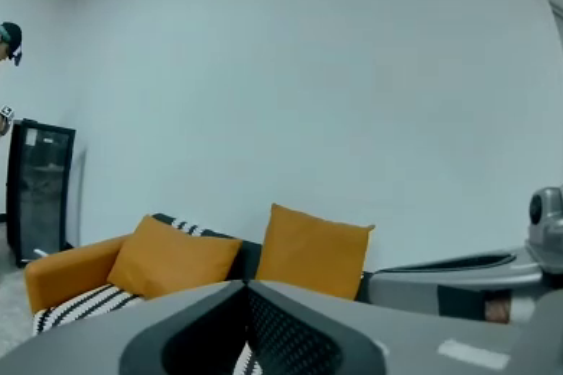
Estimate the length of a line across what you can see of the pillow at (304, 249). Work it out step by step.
Real size ≈ 37.7 cm
Edge pixels: (264, 240), (362, 262)
Size in the image = √((362 − 264)² + (262 − 240)²) = 100 px
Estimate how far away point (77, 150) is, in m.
1.46
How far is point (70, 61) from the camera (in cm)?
157.7
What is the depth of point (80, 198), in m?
1.45
